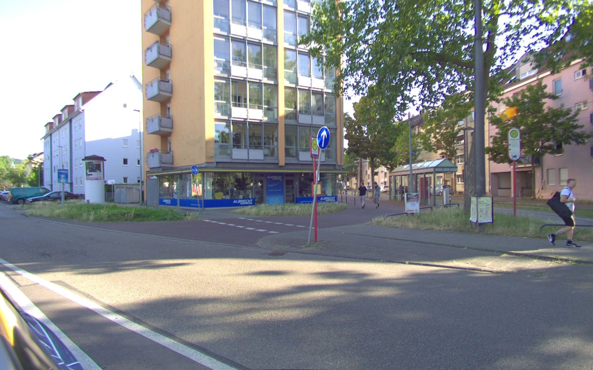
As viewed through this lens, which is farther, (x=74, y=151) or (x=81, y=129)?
(x=74, y=151)

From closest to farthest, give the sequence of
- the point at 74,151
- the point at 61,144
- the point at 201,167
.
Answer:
the point at 201,167 → the point at 74,151 → the point at 61,144

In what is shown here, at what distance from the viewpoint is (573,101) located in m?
27.3

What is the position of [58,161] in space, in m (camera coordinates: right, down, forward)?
(-42.68, -4.08, 56.27)

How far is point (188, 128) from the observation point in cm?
2260

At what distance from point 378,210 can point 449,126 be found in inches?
1085

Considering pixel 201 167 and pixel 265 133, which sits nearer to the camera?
pixel 201 167

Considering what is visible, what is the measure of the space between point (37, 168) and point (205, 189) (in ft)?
276

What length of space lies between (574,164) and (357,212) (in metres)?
23.2

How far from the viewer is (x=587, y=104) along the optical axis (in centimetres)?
2638

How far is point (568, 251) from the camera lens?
282 inches

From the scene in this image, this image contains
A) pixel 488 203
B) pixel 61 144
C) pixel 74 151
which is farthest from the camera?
pixel 61 144

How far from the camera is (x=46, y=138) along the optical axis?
210 feet

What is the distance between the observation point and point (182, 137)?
23287mm

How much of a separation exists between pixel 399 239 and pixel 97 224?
43.3 feet

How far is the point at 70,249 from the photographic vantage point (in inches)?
323

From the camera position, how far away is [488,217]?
10.5 meters

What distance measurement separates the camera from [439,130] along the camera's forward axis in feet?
165

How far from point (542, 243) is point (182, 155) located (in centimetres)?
2147

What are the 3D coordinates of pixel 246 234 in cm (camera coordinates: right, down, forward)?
(-164, 177, 1111)

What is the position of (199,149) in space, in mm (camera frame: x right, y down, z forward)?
(-6379, -2353, 21404)

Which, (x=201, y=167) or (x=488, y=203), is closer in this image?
(x=488, y=203)

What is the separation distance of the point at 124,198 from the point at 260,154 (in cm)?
1870
